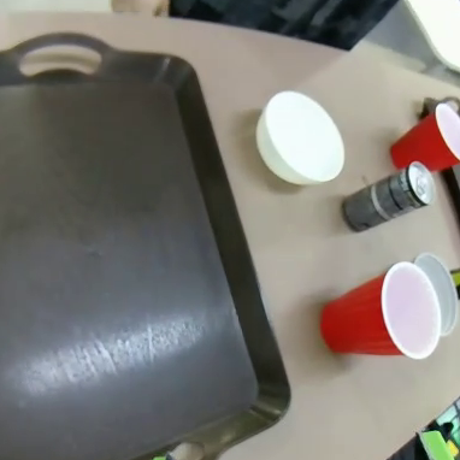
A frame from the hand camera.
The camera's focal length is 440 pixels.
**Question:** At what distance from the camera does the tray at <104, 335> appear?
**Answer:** The tray at <104, 335> is at a depth of 13.8 inches.

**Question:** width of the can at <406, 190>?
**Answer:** The can at <406, 190> is approximately 1.9 inches in width.

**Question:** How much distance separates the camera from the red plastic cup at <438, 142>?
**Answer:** The red plastic cup at <438, 142> appears at a camera distance of 23.0 inches.

